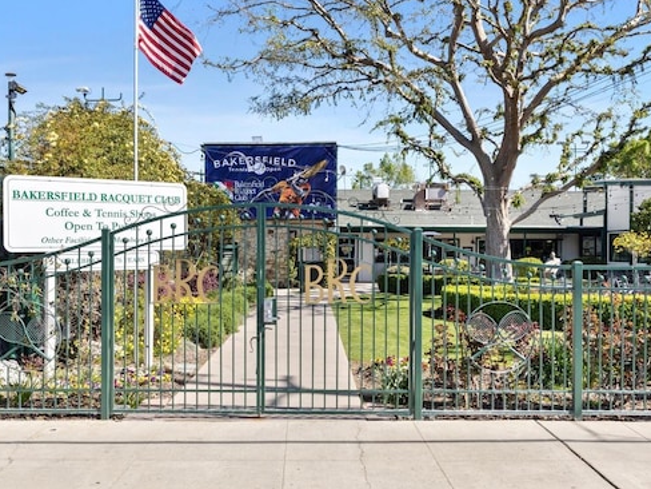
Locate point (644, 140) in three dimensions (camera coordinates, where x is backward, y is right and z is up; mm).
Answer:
(-16156, 7411, 2398)

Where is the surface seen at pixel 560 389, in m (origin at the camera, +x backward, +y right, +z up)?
(-7.96, 2.71, -1.67)

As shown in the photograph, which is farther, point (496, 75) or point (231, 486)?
point (496, 75)

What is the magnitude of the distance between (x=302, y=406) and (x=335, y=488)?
2.52 meters

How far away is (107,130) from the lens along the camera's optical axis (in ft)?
49.4

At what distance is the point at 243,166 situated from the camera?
2951 cm

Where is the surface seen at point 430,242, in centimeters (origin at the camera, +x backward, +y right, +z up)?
(-751, 114, 2)

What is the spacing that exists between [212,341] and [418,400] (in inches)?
264

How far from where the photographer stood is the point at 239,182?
2961 centimetres

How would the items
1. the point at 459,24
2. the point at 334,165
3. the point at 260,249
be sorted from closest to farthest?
the point at 260,249 < the point at 459,24 < the point at 334,165

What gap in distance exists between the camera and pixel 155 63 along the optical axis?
1145 cm

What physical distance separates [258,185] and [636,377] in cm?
2247

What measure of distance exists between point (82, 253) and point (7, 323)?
137 cm

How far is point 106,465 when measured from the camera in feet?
19.2

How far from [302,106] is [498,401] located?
34.1 feet

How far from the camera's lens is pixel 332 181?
29.7m

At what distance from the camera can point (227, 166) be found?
2949cm

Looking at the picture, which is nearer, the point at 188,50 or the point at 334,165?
the point at 188,50

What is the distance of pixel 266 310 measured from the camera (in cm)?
745

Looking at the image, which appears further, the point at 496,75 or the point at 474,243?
the point at 474,243

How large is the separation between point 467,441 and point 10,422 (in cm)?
481

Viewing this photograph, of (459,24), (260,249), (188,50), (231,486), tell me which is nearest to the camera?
(231,486)

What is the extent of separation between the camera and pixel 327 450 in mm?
6300
